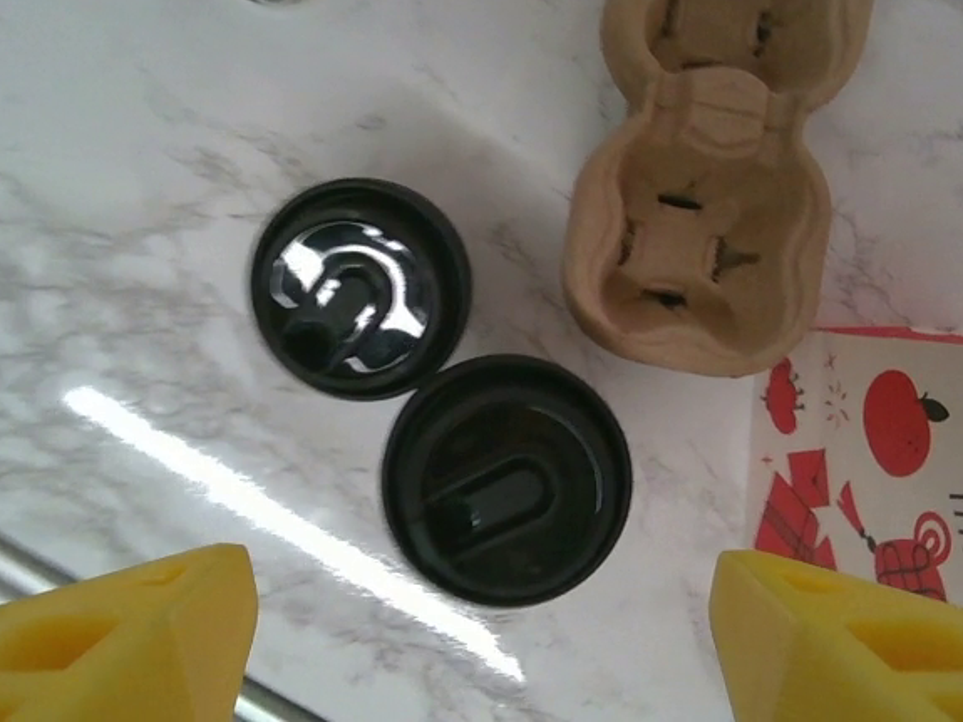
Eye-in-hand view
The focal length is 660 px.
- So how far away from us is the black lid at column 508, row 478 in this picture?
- 0.217 metres
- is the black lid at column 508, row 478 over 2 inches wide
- Yep
